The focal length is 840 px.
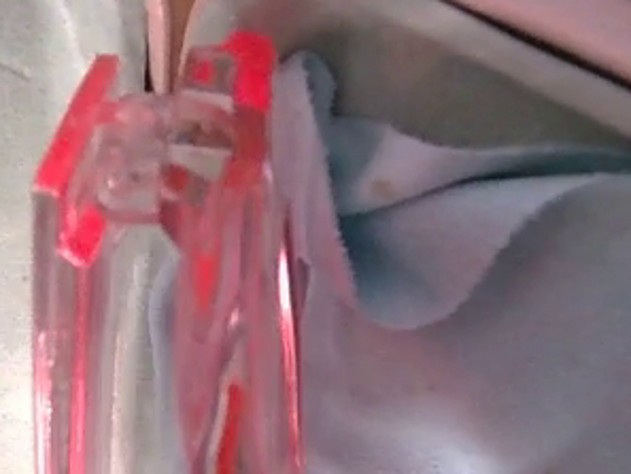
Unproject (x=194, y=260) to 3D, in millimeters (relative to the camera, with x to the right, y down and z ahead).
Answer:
(-13, 3, 86)

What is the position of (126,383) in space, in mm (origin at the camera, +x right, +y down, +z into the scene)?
(-23, 18, 100)

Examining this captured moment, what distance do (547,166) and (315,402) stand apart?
37 millimetres

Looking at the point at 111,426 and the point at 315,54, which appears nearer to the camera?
the point at 315,54

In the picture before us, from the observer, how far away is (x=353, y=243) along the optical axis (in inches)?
3.07

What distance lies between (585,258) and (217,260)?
0.121 ft

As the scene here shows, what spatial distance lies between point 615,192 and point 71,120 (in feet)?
0.187

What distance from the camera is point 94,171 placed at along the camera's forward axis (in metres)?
0.088

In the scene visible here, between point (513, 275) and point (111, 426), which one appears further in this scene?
point (111, 426)

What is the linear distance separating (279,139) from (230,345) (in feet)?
0.073

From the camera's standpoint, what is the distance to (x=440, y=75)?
0.069m

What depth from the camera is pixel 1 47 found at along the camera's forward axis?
8.8 cm

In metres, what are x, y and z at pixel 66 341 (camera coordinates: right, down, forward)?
(-0.030, 0.013, 0.099)

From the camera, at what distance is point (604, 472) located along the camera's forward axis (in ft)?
0.231

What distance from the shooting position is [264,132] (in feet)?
0.264

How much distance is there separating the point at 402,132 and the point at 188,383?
0.037 meters

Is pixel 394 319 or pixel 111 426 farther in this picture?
pixel 111 426

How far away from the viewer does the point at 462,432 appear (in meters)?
0.078

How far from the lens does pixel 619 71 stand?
5.9 cm

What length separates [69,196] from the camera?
0.090 metres

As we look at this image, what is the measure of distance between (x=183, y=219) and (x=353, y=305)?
0.020 meters
